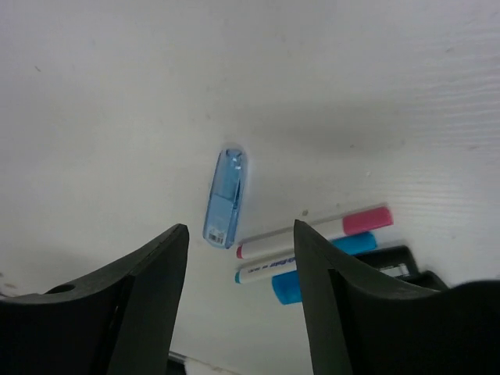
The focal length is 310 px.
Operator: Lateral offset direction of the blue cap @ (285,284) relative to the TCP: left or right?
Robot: My answer: right.
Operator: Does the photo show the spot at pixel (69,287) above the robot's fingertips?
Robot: No.
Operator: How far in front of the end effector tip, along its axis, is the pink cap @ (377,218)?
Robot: Approximately 3.1 centimetres.
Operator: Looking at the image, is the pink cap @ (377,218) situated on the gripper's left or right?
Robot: The answer is right.
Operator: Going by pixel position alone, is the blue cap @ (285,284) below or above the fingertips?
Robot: The blue cap @ (285,284) appears below the fingertips in the image.
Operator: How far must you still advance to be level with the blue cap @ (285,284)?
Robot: Around 1.7 centimetres forward.
